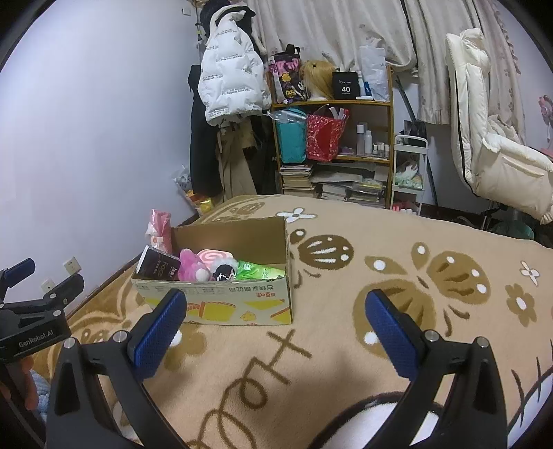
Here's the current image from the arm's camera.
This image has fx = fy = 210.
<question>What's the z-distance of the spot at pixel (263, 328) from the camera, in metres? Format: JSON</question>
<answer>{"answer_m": 0.312}</answer>
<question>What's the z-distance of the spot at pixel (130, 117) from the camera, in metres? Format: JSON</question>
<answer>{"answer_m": 0.912}</answer>
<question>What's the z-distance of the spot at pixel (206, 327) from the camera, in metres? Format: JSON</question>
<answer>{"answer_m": 0.318}</answer>
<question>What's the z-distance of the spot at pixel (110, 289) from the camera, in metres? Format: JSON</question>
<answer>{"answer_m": 0.409}</answer>
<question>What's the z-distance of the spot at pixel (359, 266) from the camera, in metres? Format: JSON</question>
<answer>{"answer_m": 0.395}</answer>
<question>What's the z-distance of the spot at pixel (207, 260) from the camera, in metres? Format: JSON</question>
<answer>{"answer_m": 0.377}</answer>
